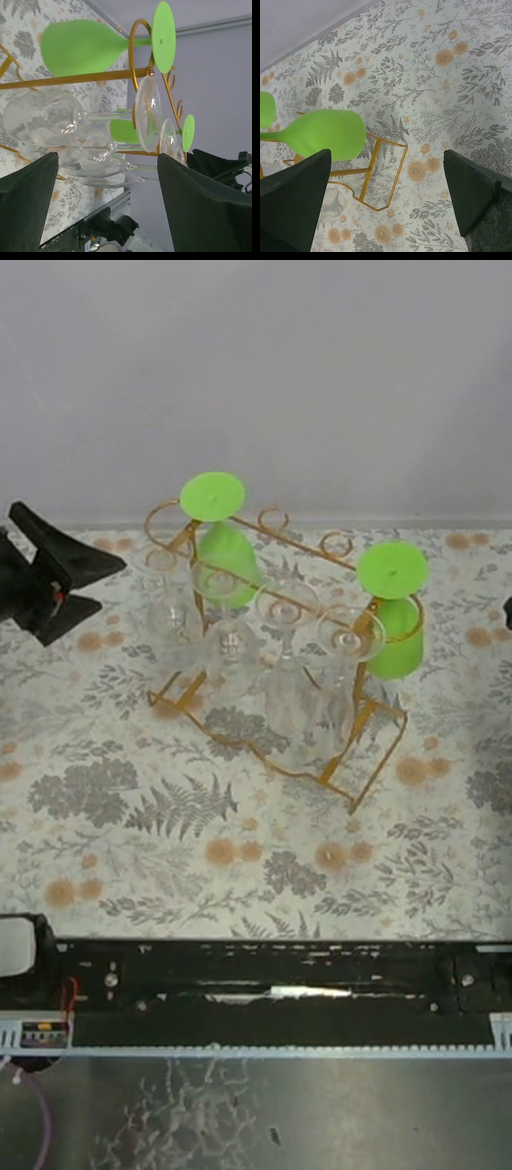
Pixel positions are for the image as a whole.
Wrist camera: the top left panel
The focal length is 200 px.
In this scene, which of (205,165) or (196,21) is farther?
(196,21)

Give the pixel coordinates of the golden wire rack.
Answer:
(74, 79)

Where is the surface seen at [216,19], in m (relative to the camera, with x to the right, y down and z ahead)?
(0.354, -0.417, 0.824)

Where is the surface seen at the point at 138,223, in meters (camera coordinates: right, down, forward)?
(0.063, 0.484, 1.009)

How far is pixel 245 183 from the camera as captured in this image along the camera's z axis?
0.81 meters

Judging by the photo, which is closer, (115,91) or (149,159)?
(115,91)

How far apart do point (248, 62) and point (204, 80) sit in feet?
0.54

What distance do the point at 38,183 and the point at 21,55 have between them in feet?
1.41

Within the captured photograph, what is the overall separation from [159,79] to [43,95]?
2.619ft

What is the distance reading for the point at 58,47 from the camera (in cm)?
26.6

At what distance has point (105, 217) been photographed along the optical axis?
770 millimetres

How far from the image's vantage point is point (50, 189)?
0.414ft

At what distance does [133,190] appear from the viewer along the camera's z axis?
1.03 m

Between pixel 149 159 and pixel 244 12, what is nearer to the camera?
pixel 244 12

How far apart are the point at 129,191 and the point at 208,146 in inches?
16.92

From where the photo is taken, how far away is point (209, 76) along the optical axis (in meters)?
0.87

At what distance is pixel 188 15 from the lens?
30.85 inches

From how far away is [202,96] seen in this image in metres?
0.88
